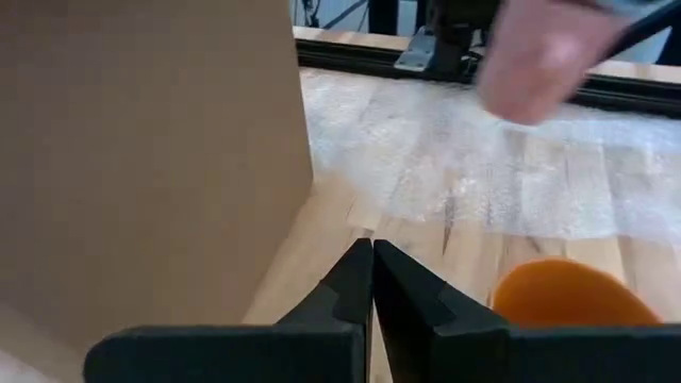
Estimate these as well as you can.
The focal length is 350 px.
**Which sideways direction, left or right, would not bring the gripper nearer to the orange mug as the camera sees it?**
left

**On which side of the orange mug, right or left as the camera sees it, should a brace go so it doesn't tip when the gripper pushes it sideways?**
right

**Of the two sideways gaps around the bubble wrap at pixel (572,179), is the gap to the left border the larger one?**
yes

**To slide the bubble wrap at pixel (572,179) toward the centre of the photo, which side of it should I push, left or right?**
right

